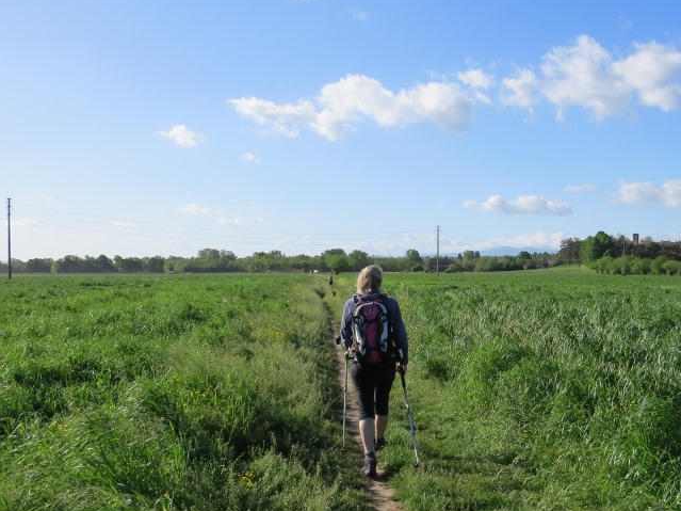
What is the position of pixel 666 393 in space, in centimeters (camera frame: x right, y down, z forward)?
(367, 156, 637)

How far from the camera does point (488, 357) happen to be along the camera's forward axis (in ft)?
31.8

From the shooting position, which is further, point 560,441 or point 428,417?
point 428,417

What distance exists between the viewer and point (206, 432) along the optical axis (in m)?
6.81

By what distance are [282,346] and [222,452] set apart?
6.61 metres

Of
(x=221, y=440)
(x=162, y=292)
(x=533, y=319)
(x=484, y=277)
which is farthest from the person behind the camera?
(x=484, y=277)

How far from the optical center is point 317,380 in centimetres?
1047

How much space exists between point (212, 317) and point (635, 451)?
13.1 m

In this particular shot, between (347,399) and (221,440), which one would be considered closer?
(221,440)

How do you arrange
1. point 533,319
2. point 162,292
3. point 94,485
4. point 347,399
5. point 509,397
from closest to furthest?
point 94,485
point 509,397
point 347,399
point 533,319
point 162,292

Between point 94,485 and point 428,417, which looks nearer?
point 94,485

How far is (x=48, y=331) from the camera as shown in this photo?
567 inches

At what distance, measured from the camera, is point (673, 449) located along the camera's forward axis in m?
5.52

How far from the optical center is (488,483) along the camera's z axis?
625 cm

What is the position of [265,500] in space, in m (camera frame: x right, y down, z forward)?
(-0.69, 2.30, 5.41)

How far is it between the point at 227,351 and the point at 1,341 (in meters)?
4.91

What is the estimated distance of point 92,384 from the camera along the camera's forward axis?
8.91 meters

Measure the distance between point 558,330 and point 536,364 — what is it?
3000 millimetres

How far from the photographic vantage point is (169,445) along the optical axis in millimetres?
5980

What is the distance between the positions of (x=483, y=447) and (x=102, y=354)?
6753mm

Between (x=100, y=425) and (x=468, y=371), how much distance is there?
6039 mm

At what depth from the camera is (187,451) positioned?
6.05 meters

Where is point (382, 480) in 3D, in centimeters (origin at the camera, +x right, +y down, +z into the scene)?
(49, 263, 668)
